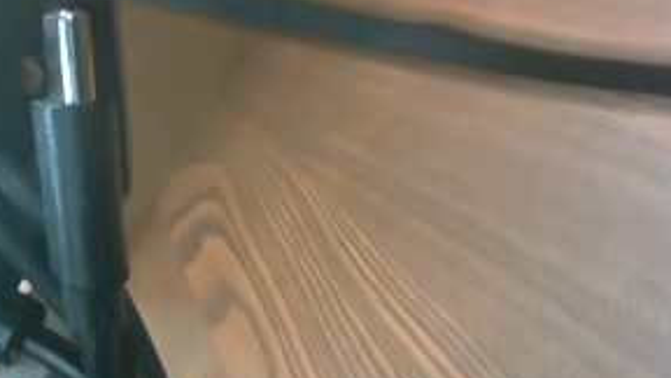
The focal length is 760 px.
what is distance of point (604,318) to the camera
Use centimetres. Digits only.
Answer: 33
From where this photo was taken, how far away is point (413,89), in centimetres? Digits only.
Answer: 53
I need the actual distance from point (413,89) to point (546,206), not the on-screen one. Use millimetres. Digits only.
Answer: 172
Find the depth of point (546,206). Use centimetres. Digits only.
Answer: 38
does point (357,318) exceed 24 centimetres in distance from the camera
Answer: yes
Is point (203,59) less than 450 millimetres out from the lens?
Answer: no
